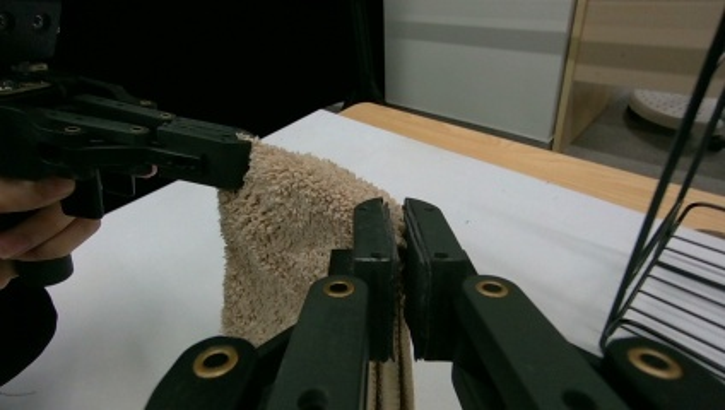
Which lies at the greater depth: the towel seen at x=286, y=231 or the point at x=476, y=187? point at x=476, y=187
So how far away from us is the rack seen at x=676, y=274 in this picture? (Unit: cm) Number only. 29.2
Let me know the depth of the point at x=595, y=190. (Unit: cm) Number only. 41.4
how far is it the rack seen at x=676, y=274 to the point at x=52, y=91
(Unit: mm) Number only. 427
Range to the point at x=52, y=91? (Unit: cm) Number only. 17.5
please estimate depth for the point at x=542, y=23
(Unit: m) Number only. 1.271
